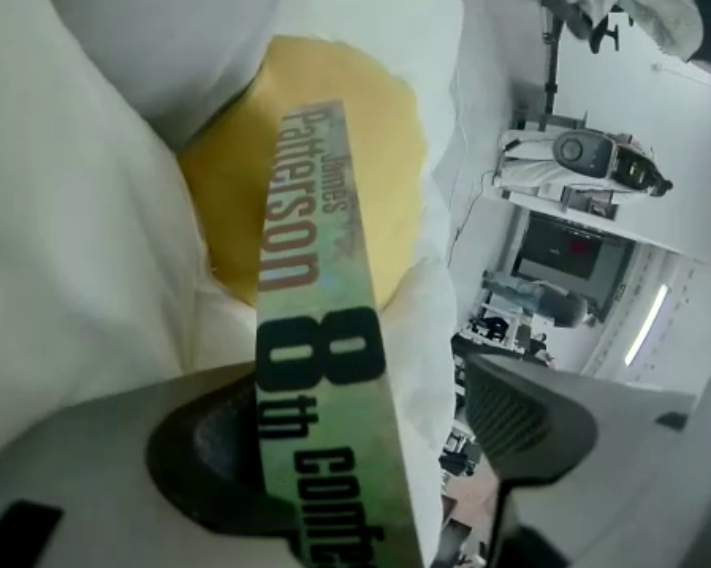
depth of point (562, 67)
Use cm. Roughly 141.7 cm.
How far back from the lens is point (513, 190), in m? 2.251 m, roughly.
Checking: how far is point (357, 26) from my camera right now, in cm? Around 14.8 cm.
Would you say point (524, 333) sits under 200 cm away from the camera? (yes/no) No.
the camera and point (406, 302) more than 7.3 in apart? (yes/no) Yes.
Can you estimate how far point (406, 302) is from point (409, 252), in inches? Estimated: 3.7 in.
